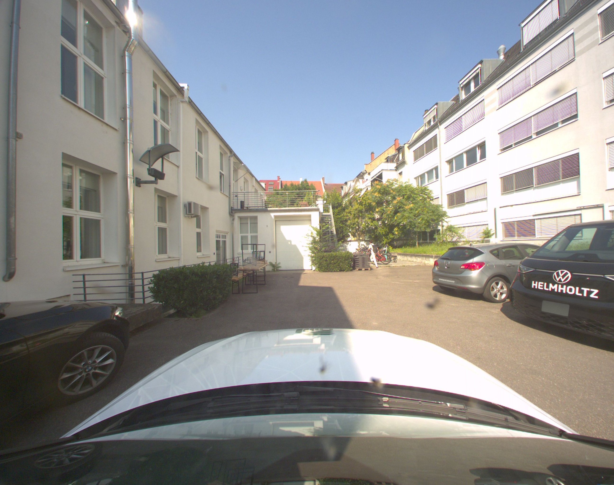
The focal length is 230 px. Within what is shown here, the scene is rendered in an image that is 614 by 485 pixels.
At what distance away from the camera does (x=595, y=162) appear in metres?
11.0

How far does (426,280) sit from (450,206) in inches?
576

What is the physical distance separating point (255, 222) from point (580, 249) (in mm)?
14496

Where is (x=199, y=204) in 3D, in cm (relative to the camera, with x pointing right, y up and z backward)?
(-521, 170, -1066)

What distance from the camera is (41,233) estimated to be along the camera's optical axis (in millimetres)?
4375

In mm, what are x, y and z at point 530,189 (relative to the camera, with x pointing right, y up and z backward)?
(13412, 3114, -14094)

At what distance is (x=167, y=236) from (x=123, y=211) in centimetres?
268

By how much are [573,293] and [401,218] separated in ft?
53.5

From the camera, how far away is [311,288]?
7993 mm

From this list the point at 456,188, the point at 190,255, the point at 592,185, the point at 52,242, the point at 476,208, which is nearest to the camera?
the point at 52,242

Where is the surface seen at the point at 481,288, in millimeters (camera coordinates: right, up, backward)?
(4220, -1165, -5691)

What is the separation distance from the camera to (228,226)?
14610 millimetres

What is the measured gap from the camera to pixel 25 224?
4159 millimetres

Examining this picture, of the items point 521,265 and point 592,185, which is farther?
point 592,185

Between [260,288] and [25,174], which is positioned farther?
[260,288]

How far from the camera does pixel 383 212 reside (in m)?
23.6

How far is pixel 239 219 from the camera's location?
50.1 feet

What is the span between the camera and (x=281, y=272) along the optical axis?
43.8 ft

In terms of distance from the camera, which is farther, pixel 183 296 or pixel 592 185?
pixel 592 185

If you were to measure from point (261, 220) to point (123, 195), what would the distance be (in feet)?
29.1

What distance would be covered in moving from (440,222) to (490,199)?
221 inches

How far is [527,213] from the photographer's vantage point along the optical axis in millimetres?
14086

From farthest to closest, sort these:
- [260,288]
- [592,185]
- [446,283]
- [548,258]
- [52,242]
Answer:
1. [592,185]
2. [260,288]
3. [446,283]
4. [52,242]
5. [548,258]
